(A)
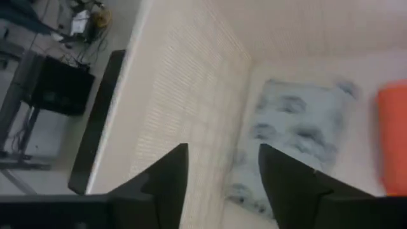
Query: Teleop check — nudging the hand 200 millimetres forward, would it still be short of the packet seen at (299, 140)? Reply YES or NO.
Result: NO
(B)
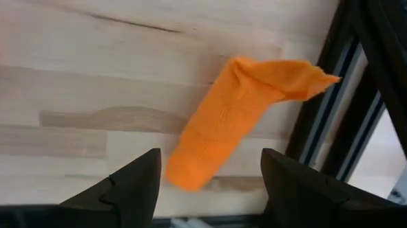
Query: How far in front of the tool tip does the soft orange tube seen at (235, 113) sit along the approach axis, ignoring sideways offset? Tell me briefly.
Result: 72 millimetres or so.
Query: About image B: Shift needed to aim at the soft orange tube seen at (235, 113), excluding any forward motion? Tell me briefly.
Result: Roughly 20 millimetres to the right and 1 millimetre up.
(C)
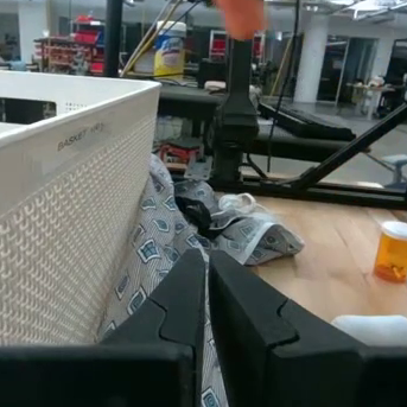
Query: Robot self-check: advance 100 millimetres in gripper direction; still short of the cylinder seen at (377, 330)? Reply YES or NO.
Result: YES
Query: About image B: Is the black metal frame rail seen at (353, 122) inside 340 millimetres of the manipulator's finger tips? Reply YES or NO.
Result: YES
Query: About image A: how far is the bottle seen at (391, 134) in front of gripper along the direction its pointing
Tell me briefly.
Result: Roughly 94 millimetres.
